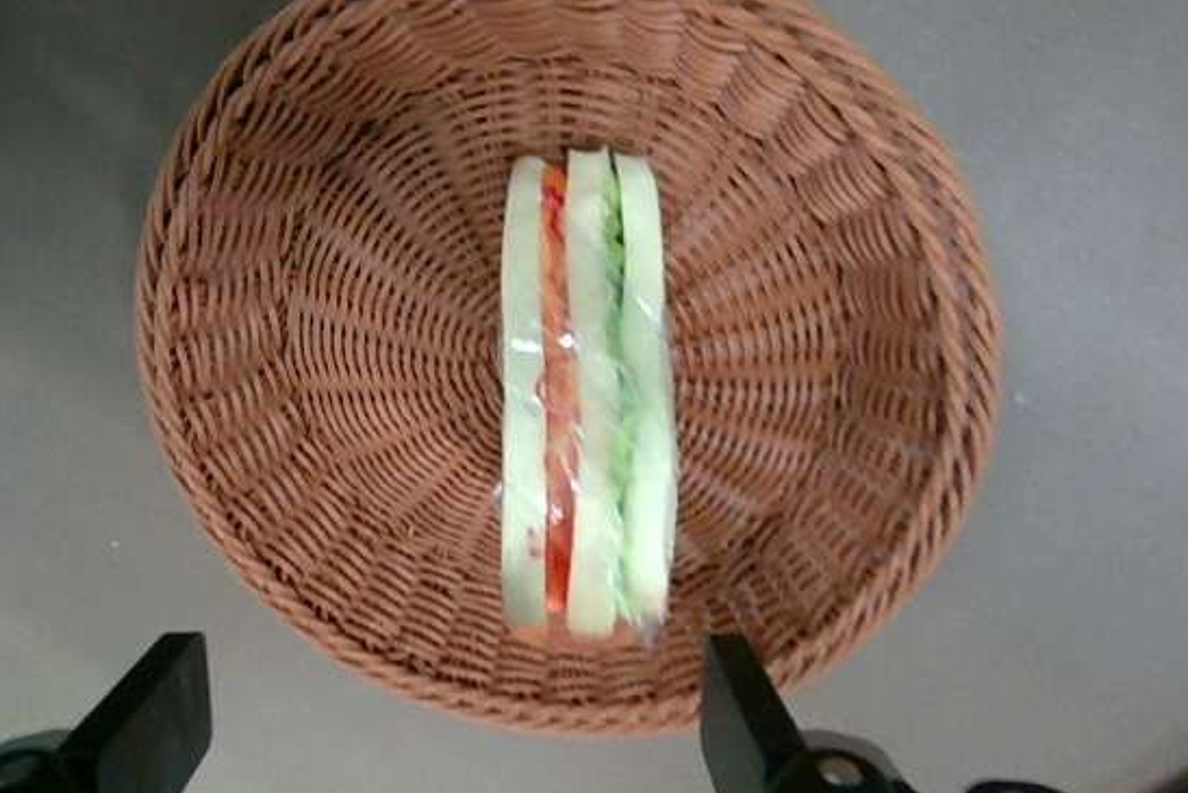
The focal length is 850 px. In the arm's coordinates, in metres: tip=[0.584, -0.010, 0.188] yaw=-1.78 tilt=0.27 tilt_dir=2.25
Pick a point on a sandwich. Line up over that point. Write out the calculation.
Sandwich: pixel (578, 431)
Where the gripper would land: (528, 460)
Error right in the picture ≈ 0.013 m
Error up in the picture ≈ 0.006 m
Picture right, in the arm's axes = (cos(yaw), sin(yaw)) = (cos(-1.78), sin(-1.78)) = (-0.208, -0.978)
Picture up, in the arm's axes = (-sin(yaw), cos(yaw)) = (0.978, -0.208)
Move = error right · picture right + error up · picture up = 0.013 · (-0.208, -0.978) + 0.006 · (0.978, -0.208) = (0.003, -0.014) m
Goal = tip + move = (0.584, -0.010) + (0.003, -0.014) = (0.587, -0.024) m
Distance to move = √(0.003² + (-0.014)²) = 0.014 m
Lined up before moving (within 0.02 m)? 0.014 < 0.02, so yes
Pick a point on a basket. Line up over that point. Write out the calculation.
Basket: pixel (326, 281)
Where the gripper would land: (528, 460)
Error right in the picture ≈ -0.093 m
Error up in the picture ≈ 0.024 m
Picture right, in the arm's axes = (cos(yaw), sin(yaw)) = (cos(-1.78), sin(-1.78)) = (-0.208, -0.978)
Picture up, in the arm's axes = (-sin(yaw), cos(yaw)) = (0.978, -0.208)
Move = error right · picture right + error up · picture up = -0.093 · (-0.208, -0.978) + 0.024 · (0.978, -0.208) = (0.043, 0.086) m
Goal = tip + move = (0.584, -0.010) + (0.043, 0.086) = (0.627, 0.076) m
Distance to move = √(0.043² + 0.086²) = 0.096 m
Lined up before moving (within 0.02 m)? 0.096 ≥ 0.02, so no
